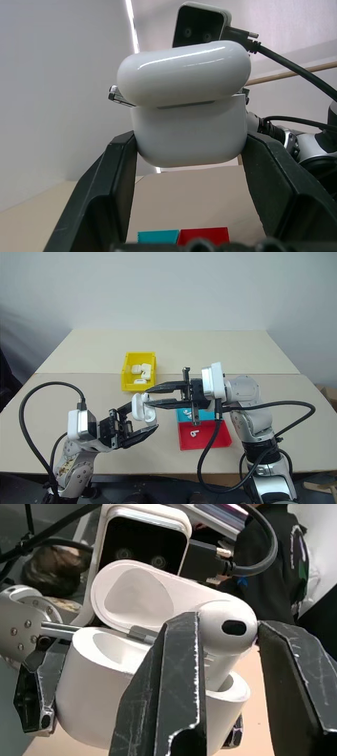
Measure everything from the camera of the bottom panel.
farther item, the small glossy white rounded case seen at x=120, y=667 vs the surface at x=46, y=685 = surface at x=46, y=685
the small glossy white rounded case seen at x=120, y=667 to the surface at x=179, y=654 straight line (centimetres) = 5
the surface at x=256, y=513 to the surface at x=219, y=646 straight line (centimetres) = 18
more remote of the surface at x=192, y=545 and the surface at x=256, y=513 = surface at x=256, y=513
